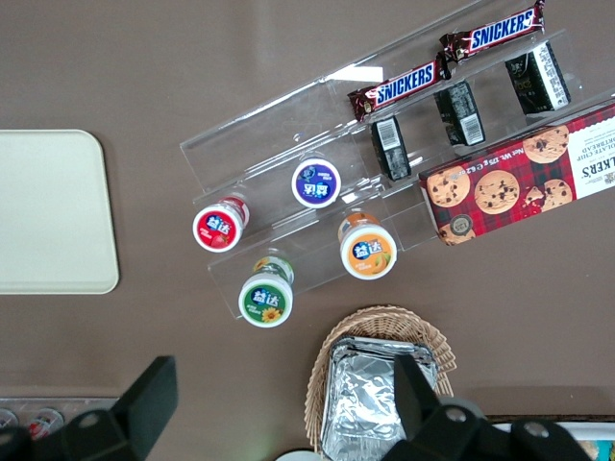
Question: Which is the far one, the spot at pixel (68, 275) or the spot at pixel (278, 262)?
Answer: the spot at pixel (68, 275)

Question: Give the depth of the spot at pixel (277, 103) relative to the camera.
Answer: 21.7 inches

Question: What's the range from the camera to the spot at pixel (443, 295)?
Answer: 24.2 inches

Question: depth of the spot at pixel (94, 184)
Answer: 23.0 inches

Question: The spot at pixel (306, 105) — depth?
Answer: 21.7 inches

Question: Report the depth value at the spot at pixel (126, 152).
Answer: 22.6 inches

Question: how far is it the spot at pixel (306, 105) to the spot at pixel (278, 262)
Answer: 9.4 inches

